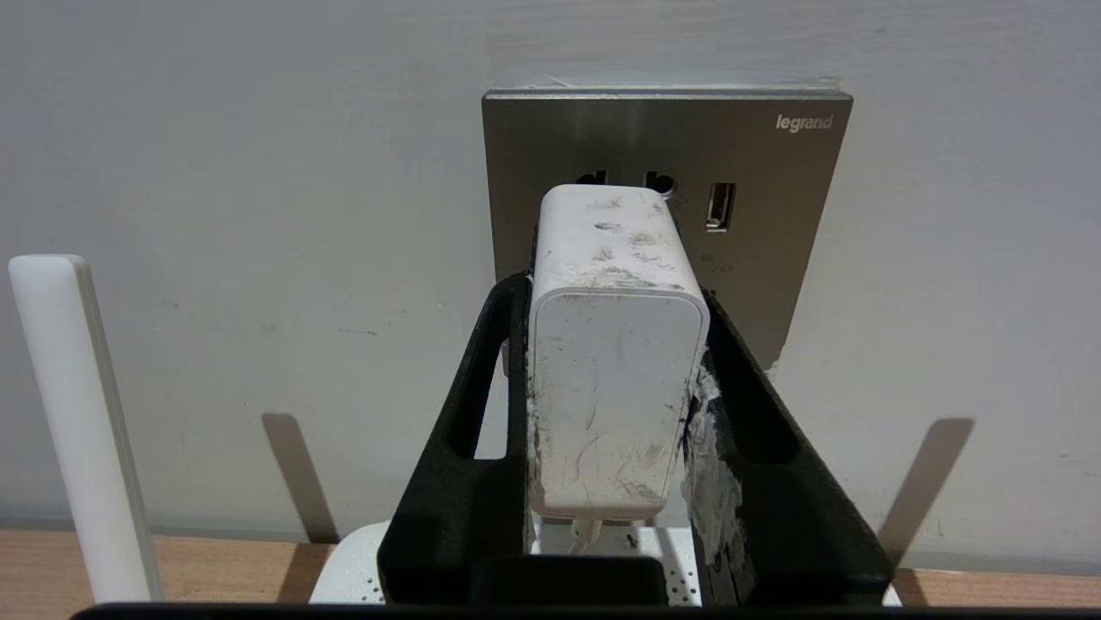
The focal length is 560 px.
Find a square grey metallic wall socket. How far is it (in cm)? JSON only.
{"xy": [732, 149], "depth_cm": 13.1}
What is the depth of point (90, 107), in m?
0.142
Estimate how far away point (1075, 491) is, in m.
0.199
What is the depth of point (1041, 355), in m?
0.169
